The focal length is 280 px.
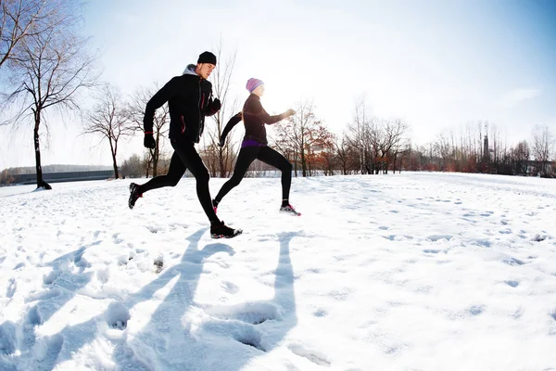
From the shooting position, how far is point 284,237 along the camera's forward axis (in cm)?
313

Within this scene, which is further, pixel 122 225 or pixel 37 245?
pixel 122 225

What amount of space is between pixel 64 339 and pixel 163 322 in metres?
0.45

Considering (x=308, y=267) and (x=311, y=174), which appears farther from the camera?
(x=311, y=174)

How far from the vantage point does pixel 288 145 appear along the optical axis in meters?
29.0

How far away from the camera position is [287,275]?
7.07 feet

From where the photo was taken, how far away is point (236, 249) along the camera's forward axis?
111 inches

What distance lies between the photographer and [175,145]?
10.9ft

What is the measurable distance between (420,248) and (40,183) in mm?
17670

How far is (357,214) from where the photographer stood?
14.0 feet

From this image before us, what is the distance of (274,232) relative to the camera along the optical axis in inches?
133

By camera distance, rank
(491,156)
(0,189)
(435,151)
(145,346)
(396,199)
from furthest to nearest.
1. (435,151)
2. (491,156)
3. (0,189)
4. (396,199)
5. (145,346)

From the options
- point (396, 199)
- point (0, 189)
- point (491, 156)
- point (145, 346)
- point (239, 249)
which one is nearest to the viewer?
point (145, 346)

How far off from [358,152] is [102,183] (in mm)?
30034

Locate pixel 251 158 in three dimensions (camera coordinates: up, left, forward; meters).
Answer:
(0.39, 0.38, 4.11)

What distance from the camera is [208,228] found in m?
3.71

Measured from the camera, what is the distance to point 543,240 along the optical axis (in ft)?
9.68

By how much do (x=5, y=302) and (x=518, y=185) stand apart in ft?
51.9

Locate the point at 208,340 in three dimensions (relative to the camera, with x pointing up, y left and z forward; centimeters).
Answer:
(-75, 33, 138)

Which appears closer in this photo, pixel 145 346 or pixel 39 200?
pixel 145 346

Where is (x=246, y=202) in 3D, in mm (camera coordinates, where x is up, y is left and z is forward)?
(-343, 641, 5707)

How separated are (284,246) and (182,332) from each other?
1512 millimetres

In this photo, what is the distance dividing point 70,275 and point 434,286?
2.63 m
